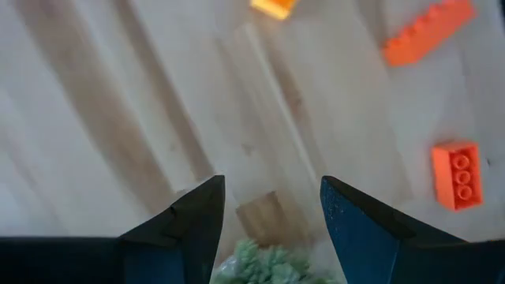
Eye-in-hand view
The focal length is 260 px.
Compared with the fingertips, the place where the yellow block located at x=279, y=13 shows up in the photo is higher.
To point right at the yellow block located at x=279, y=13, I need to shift 0.011 m right and 0.087 m up.
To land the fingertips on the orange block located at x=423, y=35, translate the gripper 0.136 m right, 0.069 m up and 0.142 m forward.
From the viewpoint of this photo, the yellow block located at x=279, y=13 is 0.216 m away.
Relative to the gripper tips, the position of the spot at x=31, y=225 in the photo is lower.
